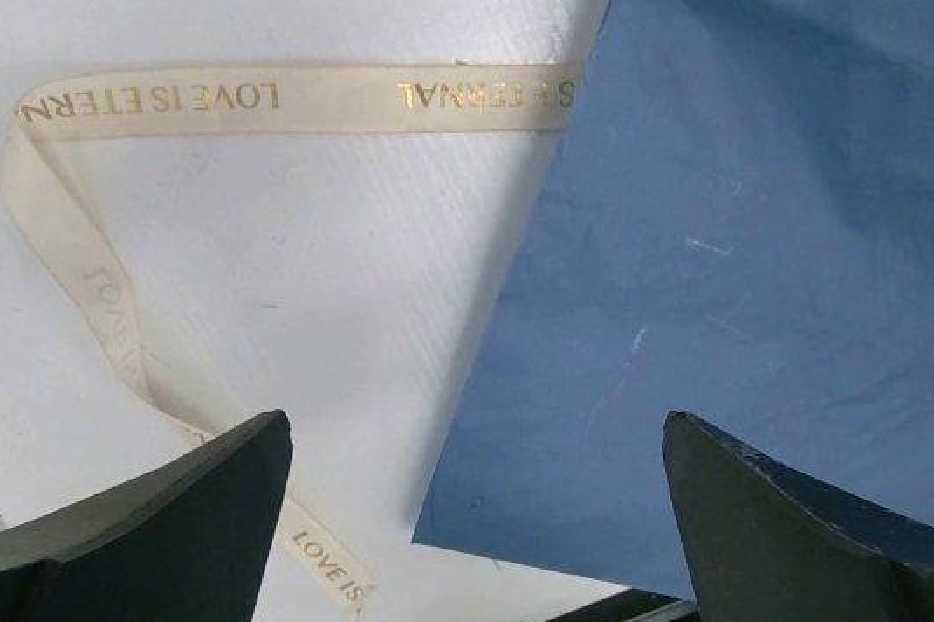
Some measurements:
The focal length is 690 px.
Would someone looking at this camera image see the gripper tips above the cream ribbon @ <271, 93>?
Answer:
No.
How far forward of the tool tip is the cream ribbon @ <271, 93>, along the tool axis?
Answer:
16.2 cm or so.
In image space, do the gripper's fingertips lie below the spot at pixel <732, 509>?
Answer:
No.
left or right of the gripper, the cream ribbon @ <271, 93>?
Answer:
The answer is left.
